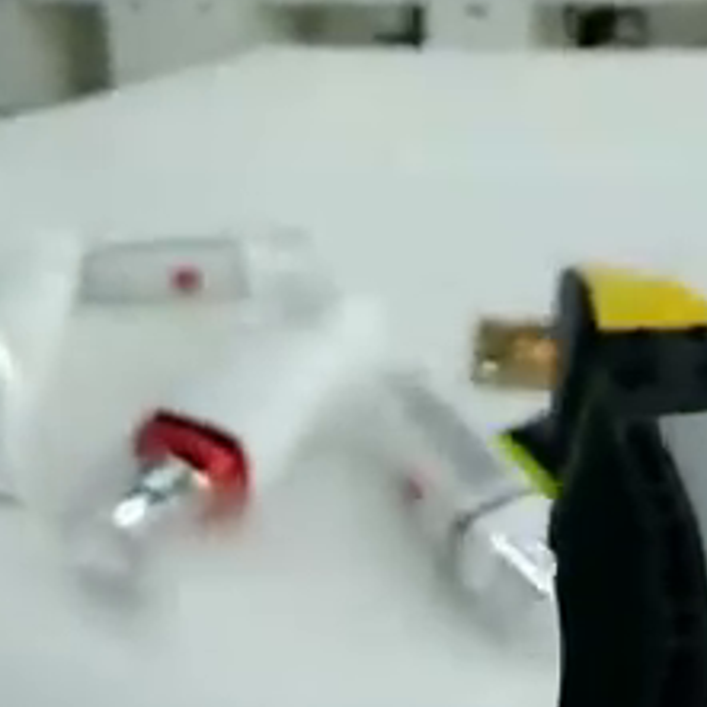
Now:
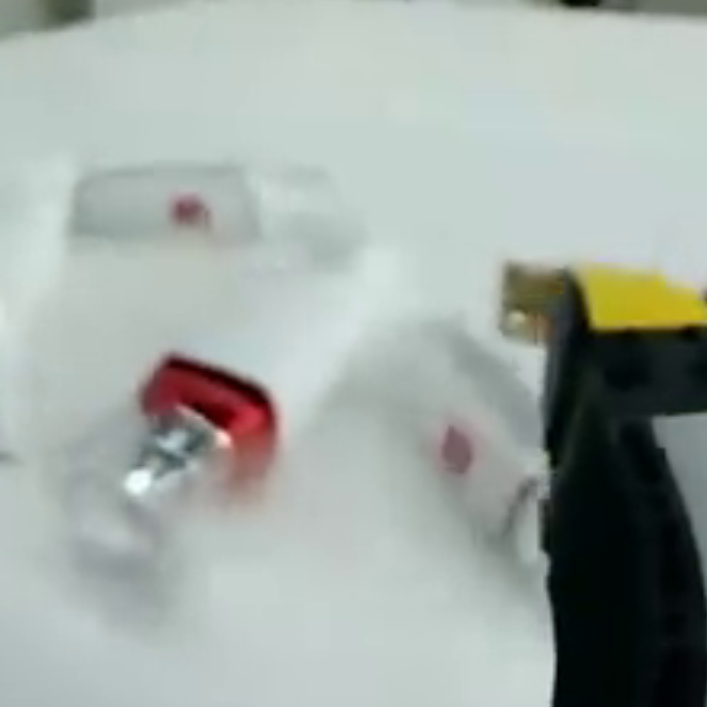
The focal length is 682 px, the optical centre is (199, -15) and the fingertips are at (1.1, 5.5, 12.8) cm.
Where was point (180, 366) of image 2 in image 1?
[166, 419]
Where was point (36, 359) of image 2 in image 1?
[42, 415]
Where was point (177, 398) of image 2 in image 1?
[164, 445]
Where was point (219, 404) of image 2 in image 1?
[199, 451]
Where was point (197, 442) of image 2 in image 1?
[179, 481]
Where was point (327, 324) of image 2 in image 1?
[299, 377]
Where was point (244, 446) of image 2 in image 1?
[221, 487]
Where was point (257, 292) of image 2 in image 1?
[238, 346]
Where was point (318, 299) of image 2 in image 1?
[291, 353]
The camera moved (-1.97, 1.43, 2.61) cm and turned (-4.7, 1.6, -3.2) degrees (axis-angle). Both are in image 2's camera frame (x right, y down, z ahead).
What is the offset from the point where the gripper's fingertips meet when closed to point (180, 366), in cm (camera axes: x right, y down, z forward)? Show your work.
Same point in image 1: (166, 419)
Lens distortion: too large to triangulate
Depth by eye: about 17.0 cm
Right of the camera: about -0.5 cm
Down from the camera: about 10.7 cm
From the fingertips = (right, down, depth) - fingertips = (-0.5, 10.7, 17.0) - (1.1, 5.5, 12.8) = (-1.6, 5.2, 4.2) cm
Between the fingers? no
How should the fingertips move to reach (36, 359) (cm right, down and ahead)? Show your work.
Same point in image 1: (42, 415)
Lens distortion: too large to triangulate
Depth by eye: about 21.4 cm
Right of the camera: about -5.9 cm
Down from the camera: about 13.5 cm
From the fingertips = (right, down, depth) - fingertips = (-5.9, 13.5, 21.4) - (1.1, 5.5, 12.8) = (-7.0, 8.0, 8.6) cm
Between the fingers? no
